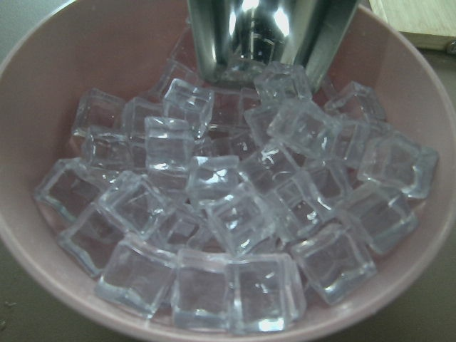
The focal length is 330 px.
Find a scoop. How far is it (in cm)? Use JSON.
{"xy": [239, 35], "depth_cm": 18.5}
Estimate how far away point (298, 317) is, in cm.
12.1
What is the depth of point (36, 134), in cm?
17.3
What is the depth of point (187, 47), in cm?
22.0
